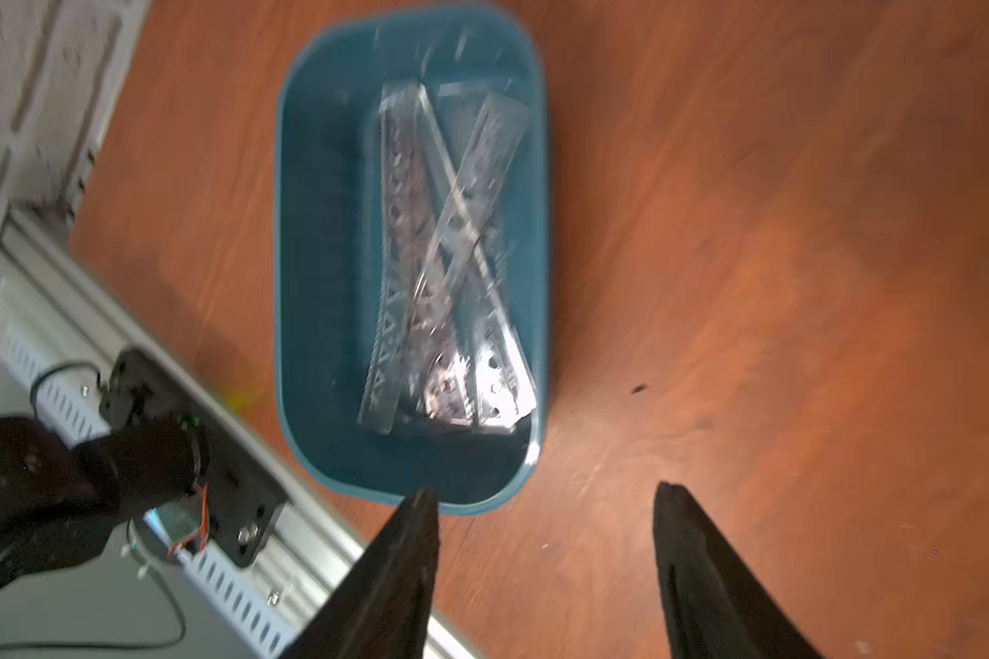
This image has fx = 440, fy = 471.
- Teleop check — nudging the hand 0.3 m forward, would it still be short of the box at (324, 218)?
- no
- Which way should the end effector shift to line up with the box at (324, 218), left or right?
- Left for the box at (324, 218).
